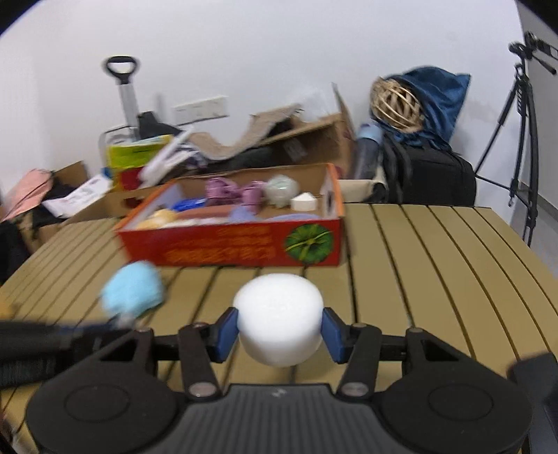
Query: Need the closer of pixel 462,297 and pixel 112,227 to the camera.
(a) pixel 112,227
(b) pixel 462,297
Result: b
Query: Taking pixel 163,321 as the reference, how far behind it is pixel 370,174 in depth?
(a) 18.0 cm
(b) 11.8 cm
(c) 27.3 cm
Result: c
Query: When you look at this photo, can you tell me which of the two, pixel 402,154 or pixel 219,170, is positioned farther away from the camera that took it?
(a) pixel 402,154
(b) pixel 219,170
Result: b
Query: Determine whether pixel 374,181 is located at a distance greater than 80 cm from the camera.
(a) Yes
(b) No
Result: b
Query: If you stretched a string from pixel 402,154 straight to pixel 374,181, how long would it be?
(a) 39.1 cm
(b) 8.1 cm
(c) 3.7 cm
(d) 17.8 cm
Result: b
